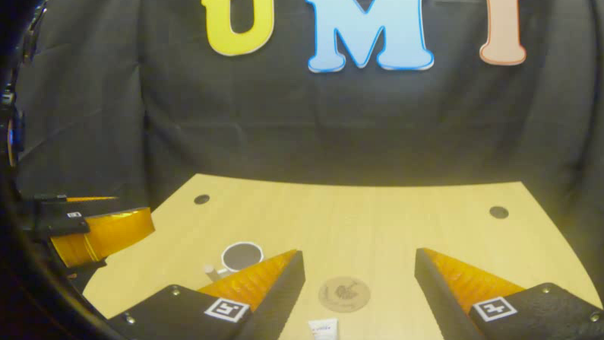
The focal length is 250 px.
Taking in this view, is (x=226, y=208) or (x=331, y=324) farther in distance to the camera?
(x=226, y=208)

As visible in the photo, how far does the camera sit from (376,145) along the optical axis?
0.710m

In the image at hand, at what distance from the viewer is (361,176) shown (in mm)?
786

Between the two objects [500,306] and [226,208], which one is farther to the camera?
[226,208]

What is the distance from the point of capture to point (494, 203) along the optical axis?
20.20 inches

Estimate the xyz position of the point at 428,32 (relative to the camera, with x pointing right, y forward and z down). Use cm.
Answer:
(29.6, 48.0, -39.5)

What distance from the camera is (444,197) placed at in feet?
1.979

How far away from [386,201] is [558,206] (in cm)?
69.2

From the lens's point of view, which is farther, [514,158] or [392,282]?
[514,158]

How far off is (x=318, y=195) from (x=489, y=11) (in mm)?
777

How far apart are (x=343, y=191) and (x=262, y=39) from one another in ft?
1.942

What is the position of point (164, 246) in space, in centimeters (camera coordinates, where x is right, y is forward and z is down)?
(-43.3, 64.3, 26.1)

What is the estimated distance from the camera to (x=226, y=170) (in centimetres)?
102.7

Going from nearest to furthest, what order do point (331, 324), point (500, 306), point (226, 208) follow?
point (500, 306) → point (331, 324) → point (226, 208)

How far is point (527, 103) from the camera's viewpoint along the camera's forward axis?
0.458 meters

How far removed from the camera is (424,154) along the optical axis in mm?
666

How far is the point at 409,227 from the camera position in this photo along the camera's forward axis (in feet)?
1.775

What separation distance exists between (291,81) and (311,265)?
572mm

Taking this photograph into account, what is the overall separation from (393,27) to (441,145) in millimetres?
398

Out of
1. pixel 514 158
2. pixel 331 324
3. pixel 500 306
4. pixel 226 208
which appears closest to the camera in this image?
pixel 500 306

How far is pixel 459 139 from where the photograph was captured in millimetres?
602

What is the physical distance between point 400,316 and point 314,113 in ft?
2.090

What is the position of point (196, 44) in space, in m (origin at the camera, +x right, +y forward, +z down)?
(-0.430, 0.778, -0.514)
